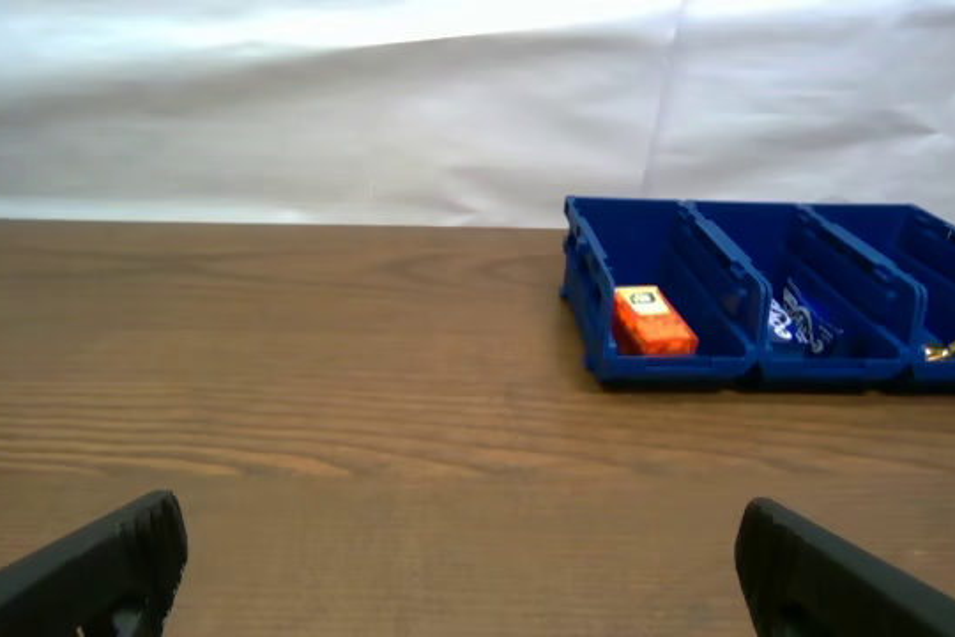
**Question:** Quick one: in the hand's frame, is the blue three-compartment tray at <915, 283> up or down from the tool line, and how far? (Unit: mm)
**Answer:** You'd move 63 mm down.

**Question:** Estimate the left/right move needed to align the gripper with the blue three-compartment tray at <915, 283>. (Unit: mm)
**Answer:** 271 mm right, roughly.

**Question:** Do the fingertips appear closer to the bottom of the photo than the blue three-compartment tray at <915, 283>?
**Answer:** Yes.

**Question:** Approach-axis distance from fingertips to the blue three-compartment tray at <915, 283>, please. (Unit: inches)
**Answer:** About 10.7 in along the axis.

